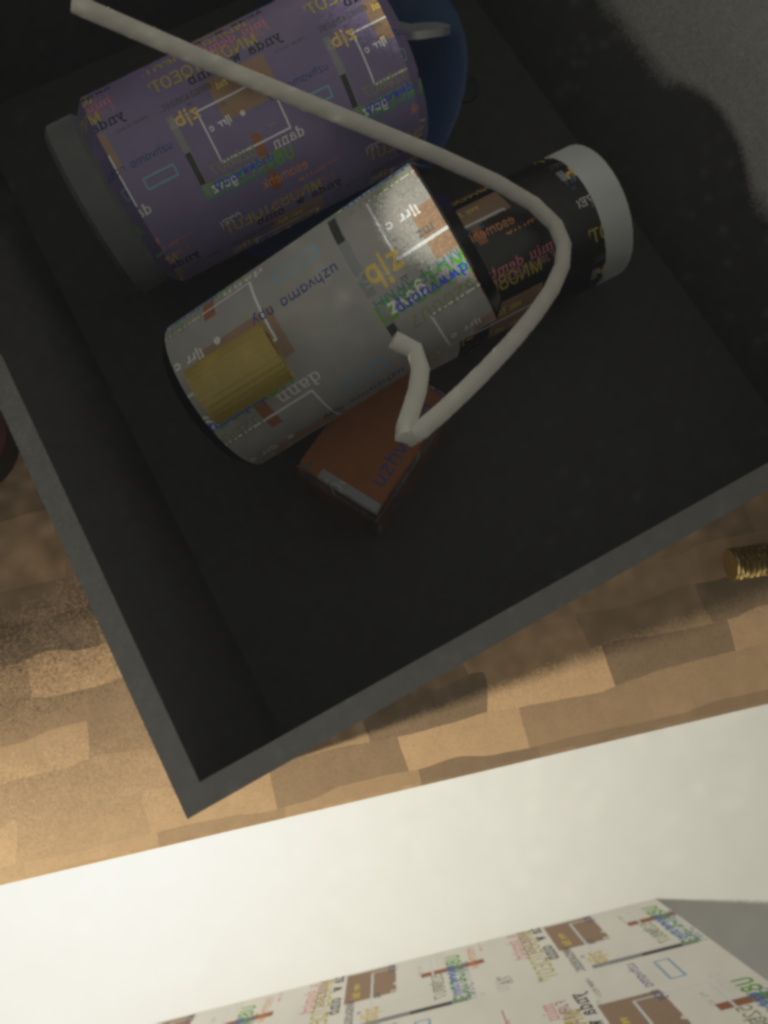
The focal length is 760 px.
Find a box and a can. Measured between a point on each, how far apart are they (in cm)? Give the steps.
Box: at (369, 458), depth ≈ 32.8 cm
Can: at (341, 311), depth ≈ 27.1 cm
Offset in the image plane ≈ 4.9 cm
Depth offset = 32.8 - 27.1 = 5.7 cm
Total distance = √(offset in the image plane² + depth offset²) = √(4.9² + 5.7²) = 7.5 cm
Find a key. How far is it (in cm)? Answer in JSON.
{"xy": [424, 30], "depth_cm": 34.7}
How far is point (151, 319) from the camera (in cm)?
39.8
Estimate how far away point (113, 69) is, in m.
0.436
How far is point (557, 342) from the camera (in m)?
0.394
